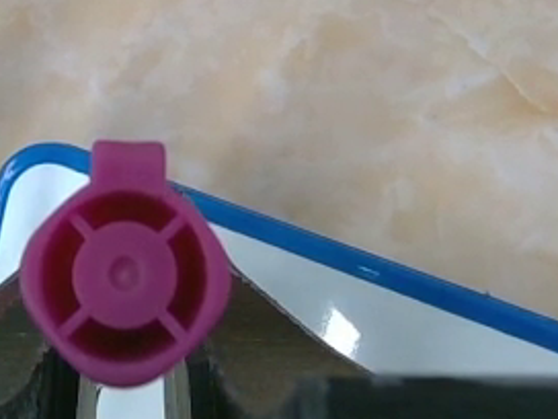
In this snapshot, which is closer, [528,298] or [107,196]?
[107,196]

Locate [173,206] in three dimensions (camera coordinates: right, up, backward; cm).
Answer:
(-0.9, 0.0, -7.1)

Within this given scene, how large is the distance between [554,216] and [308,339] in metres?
0.271

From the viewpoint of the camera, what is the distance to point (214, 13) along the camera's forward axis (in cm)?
41.1

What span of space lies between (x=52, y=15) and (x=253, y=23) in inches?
4.66

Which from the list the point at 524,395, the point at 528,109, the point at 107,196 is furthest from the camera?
the point at 528,109

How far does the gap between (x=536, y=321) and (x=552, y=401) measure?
0.506 ft

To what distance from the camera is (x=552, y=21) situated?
37.4 cm

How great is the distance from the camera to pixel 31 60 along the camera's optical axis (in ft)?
1.383

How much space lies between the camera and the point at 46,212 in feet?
0.725

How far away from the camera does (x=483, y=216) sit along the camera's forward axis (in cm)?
34.5

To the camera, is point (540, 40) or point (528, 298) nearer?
point (528, 298)

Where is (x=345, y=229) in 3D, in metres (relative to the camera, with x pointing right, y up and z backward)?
(0.027, -0.007, -0.353)

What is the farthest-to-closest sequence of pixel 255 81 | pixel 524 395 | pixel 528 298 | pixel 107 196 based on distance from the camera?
pixel 255 81
pixel 528 298
pixel 107 196
pixel 524 395

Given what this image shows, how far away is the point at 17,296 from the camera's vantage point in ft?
0.314

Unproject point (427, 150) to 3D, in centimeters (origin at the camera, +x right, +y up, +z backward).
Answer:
(6.3, 2.6, -36.0)

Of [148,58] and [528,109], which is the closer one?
[528,109]

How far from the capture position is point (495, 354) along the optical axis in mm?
187

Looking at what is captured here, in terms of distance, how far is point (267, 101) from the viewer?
15.14 inches

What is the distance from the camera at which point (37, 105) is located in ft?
1.342

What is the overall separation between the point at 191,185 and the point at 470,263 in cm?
12.5

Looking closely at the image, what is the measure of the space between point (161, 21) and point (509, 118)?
18.0 centimetres

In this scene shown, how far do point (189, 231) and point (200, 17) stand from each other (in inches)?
14.10
